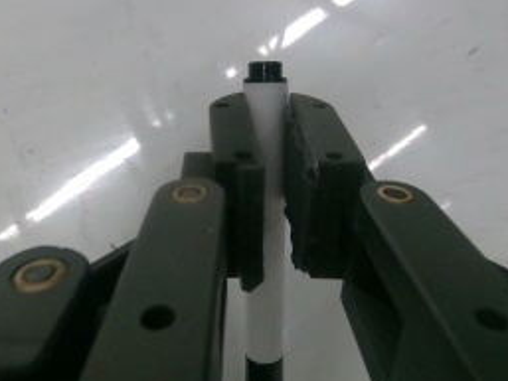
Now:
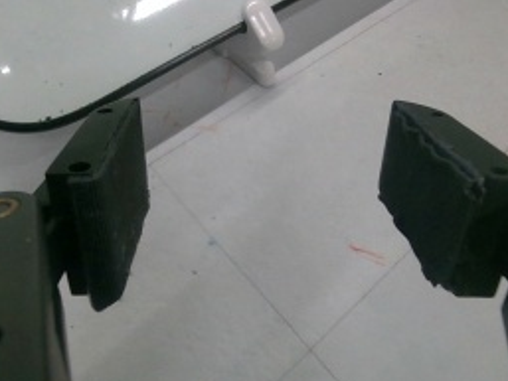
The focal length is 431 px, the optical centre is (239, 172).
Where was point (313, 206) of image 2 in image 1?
out of view
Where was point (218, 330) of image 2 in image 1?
out of view
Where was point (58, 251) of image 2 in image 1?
on the gripper
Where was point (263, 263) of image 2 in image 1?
out of view
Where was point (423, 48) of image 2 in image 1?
out of view
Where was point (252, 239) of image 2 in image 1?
out of view
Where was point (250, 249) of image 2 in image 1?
out of view
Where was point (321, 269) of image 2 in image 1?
out of view
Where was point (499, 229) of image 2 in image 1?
on the gripper
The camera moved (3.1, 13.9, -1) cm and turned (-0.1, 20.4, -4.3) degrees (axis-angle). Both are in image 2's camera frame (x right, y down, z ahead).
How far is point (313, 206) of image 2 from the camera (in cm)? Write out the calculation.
Match in image 1: out of view, so can't triangulate
Depth by eye ≈ 16.9 cm
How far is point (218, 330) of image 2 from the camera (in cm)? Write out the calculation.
Match in image 1: out of view, so can't triangulate
Depth by eye ≈ 14.1 cm
